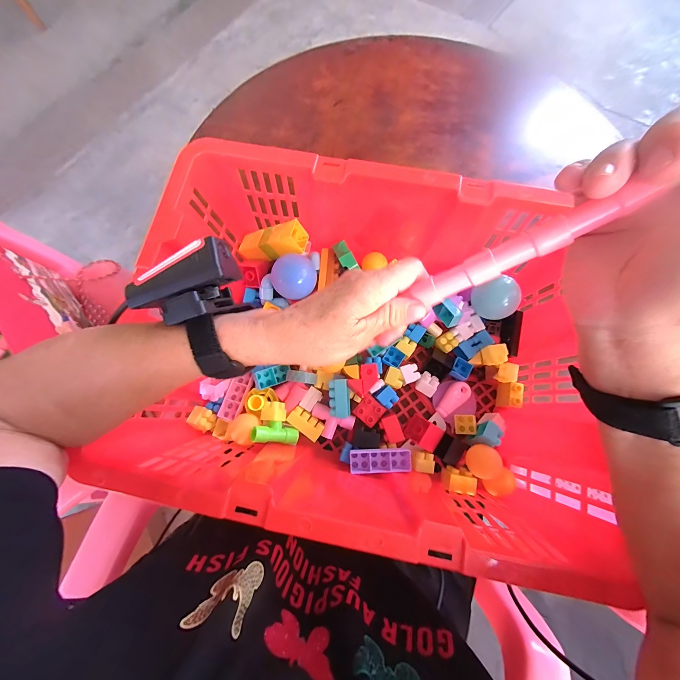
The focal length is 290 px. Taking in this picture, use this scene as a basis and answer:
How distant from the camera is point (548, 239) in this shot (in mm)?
166

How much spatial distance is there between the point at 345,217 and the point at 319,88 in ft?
1.247

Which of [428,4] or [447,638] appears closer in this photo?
[447,638]

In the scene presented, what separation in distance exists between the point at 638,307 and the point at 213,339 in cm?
24.0

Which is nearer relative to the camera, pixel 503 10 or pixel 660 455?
pixel 660 455

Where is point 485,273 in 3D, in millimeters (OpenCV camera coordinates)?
(94, -43, 187)

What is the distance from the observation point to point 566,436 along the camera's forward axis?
31.8 cm

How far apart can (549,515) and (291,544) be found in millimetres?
266

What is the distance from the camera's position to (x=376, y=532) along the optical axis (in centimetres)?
22.5

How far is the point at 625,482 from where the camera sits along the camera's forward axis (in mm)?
187

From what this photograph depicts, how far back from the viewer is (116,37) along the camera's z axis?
1222 mm

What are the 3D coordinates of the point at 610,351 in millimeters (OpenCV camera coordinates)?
(149, 6, 159)

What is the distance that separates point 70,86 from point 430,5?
1.606 meters

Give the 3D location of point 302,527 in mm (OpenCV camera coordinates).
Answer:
(-30, 149, 230)

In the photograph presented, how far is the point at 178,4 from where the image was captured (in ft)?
4.182

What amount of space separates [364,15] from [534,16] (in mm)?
779

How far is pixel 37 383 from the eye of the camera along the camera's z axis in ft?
0.586

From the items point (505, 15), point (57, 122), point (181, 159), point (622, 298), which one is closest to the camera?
point (622, 298)

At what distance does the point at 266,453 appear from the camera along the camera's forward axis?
1.117 feet

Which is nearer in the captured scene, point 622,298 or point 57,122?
point 622,298

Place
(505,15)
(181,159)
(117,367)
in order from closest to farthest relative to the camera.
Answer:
(117,367)
(181,159)
(505,15)

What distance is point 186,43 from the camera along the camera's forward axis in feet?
4.417

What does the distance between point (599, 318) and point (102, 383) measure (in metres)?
0.303
